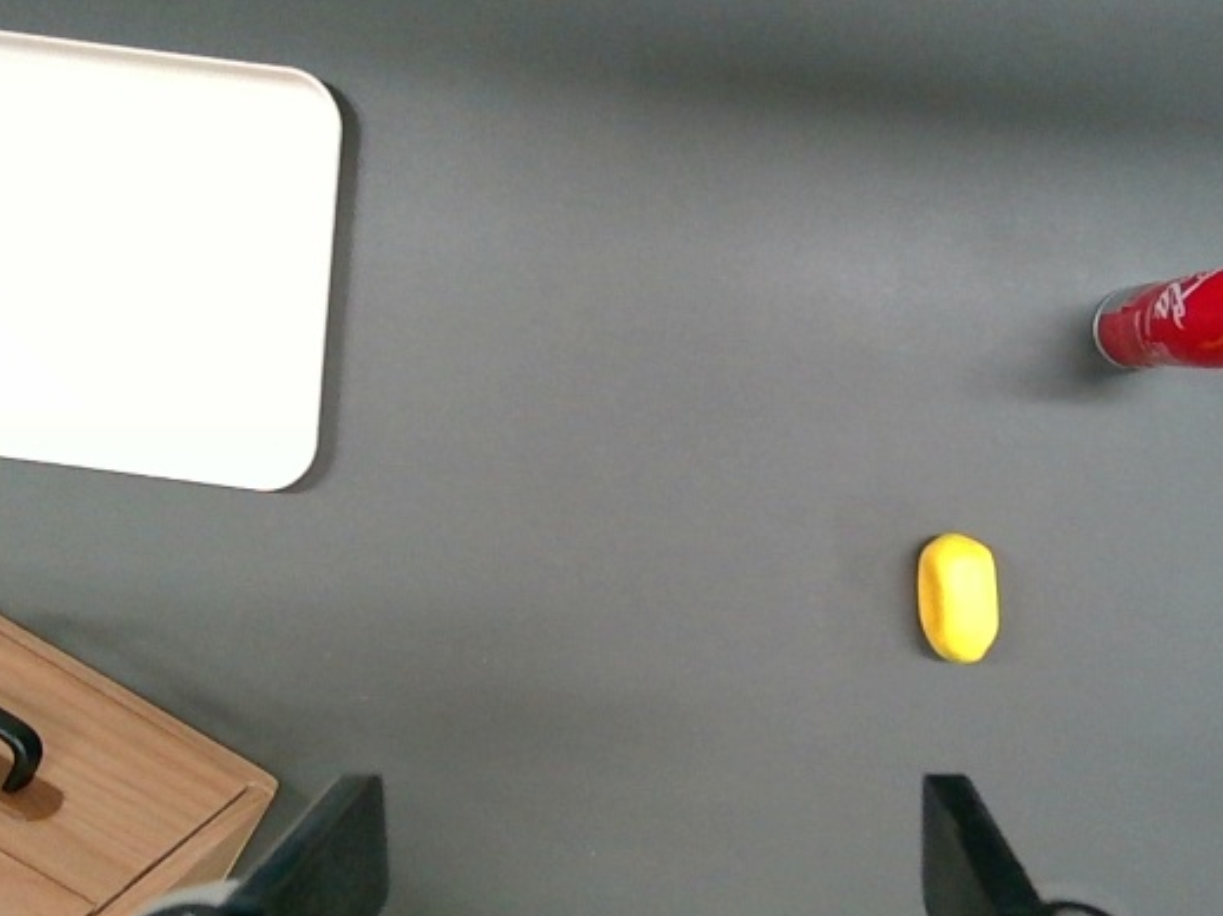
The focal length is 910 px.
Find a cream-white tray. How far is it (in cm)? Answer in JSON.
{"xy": [100, 244], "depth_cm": 57.5}
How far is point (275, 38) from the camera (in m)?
0.563
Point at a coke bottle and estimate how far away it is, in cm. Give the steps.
Pixel: (1207, 319)
Endpoints: (1219, 270), (1221, 366)
Apparent span = sqrt((1221 - 1219)**2 + (366 - 270)**2) = 96 px
Real span ~ 5.0 cm
Depth = focal length * real span / apparent span = 910 * 5.0 / 96 = 47.4 cm
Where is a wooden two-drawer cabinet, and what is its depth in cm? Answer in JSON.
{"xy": [50, 808], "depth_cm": 46.1}
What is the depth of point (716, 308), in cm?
58.2
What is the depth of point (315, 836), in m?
0.117
